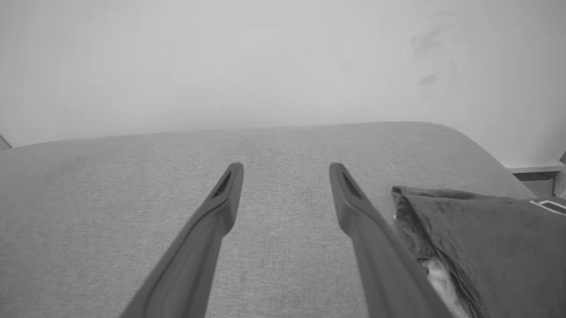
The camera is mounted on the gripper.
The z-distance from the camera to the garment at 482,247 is 0.16 m.
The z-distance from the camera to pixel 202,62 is 0.53 m.
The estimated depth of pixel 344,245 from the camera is 0.21 m.
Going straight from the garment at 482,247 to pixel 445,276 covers 0.04 m.
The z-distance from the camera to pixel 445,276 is 0.18 m.
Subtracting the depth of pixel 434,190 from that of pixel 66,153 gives 0.18 m.
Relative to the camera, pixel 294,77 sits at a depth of 0.54 m.
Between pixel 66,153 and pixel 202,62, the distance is 0.35 m.
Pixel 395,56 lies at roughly 0.50 m from the camera.
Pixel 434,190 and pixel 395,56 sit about 0.39 m from each other.
